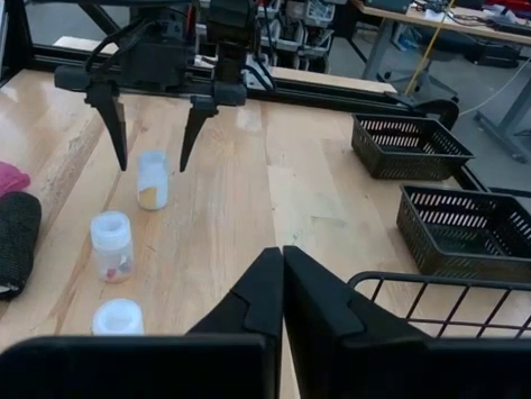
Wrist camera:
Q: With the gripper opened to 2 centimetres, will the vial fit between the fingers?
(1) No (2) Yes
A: (1) No
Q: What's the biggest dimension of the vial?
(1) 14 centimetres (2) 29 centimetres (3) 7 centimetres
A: (3) 7 centimetres
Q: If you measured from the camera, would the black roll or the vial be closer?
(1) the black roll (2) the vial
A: (1) the black roll
